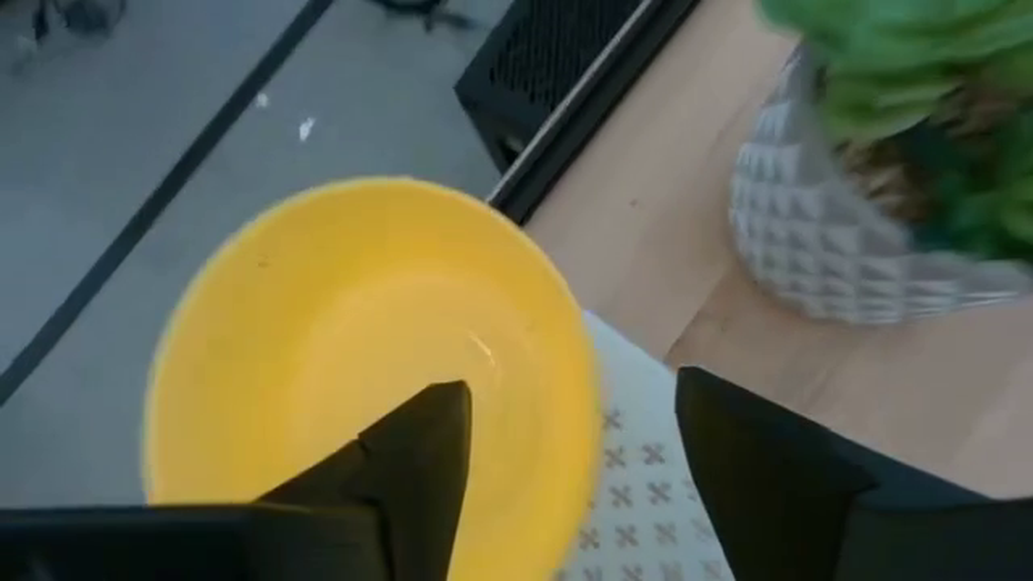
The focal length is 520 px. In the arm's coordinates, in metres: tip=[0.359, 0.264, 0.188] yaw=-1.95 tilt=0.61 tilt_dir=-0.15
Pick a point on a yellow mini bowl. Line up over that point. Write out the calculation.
Yellow mini bowl: pixel (347, 347)
Going straight down, the gripper lands at: (594, 413)
Gap right in the image ≈ -0.075 m
Gap up in the image ≈ 0.018 m
Image right, in the arm's axes = (cos(yaw), sin(yaw)) = (cos(-1.95), sin(-1.95)) = (-0.370, -0.929)
Image up, in the arm's axes = (-sin(yaw), cos(yaw)) = (0.929, -0.370)
Move = gap right × image right + gap up × image up = -0.075 × (-0.370, -0.929) + 0.018 × (0.929, -0.370) = (0.044, 0.063) m
Goal = tip + move = (0.359, 0.264) + (0.044, 0.063) = (0.403, 0.327) m
Distance to move = √(0.044² + 0.063²) = 0.077 m
Lined up to begin with (within 0.02 m)? 0.077 ≥ 0.02, so no
